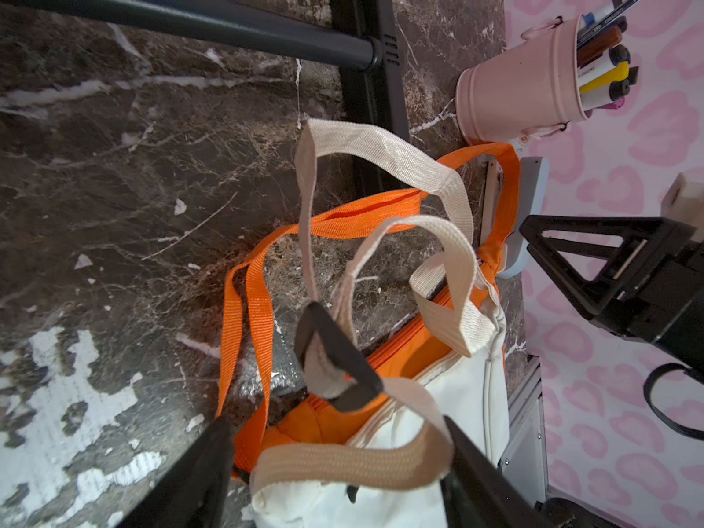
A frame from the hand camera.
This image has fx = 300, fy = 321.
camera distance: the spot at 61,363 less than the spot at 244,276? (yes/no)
yes

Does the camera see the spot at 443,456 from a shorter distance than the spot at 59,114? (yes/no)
yes

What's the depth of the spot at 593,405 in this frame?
559 mm

